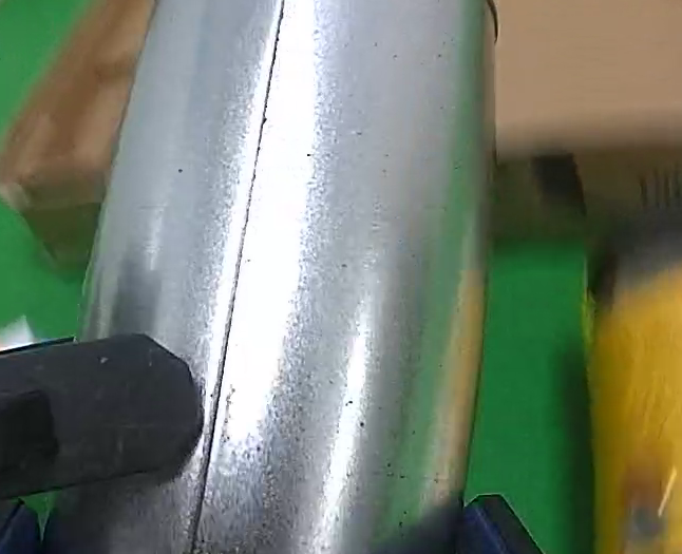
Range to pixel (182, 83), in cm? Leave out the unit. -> 10.5
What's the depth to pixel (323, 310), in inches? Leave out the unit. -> 3.7
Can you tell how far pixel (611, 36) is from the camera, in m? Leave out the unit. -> 0.339
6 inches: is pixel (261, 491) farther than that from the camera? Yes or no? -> no
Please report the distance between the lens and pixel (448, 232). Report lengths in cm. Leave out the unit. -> 10.6
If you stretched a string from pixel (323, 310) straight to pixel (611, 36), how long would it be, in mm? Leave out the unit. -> 328
